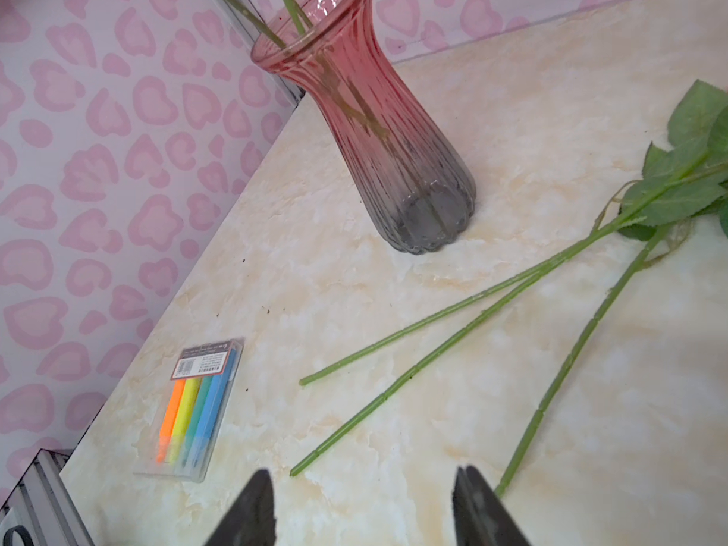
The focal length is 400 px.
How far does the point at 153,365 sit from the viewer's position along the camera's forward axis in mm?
550

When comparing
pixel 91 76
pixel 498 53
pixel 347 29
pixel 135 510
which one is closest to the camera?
pixel 347 29

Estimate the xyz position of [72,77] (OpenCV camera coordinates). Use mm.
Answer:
(-420, -264, 565)

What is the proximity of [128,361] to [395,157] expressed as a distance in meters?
0.59

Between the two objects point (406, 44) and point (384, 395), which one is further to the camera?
point (406, 44)

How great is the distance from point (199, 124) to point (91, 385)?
44.1 cm

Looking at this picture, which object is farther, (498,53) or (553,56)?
(498,53)

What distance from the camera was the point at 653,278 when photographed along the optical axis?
0.895 feet

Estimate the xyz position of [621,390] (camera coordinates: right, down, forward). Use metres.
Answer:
(0.159, 0.067, 0.250)

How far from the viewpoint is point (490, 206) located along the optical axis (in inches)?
14.89

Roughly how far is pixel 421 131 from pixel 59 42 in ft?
1.84

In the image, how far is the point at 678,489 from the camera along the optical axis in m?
0.21

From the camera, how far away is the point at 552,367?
10.96 inches

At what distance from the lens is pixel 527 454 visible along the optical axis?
0.26 meters

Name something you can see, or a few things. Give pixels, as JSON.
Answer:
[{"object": "pink glass vase", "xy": [381, 114]}]

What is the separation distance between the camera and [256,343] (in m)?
0.46

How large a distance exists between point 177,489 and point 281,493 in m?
0.14

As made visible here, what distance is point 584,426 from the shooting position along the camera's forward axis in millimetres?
251
